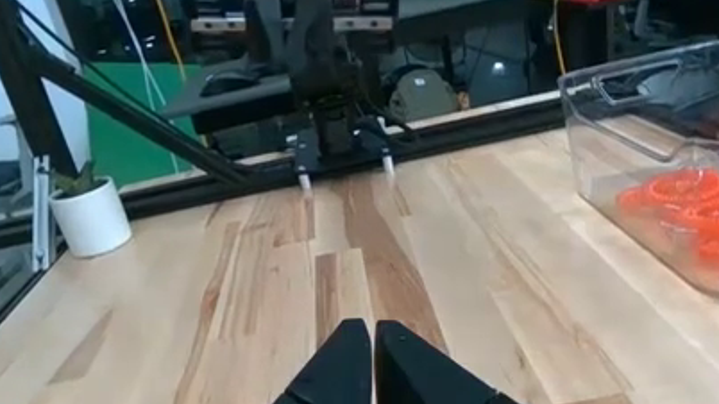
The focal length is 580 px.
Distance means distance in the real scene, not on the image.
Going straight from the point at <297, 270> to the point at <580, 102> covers 30 centimetres.
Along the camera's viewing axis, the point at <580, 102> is 55 centimetres out.
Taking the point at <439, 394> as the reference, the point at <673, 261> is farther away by 35 centimetres.
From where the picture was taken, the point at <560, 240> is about 48 centimetres away.
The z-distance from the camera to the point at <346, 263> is 52 centimetres.
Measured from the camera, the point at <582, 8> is 224 centimetres away.
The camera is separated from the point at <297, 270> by 52 centimetres.
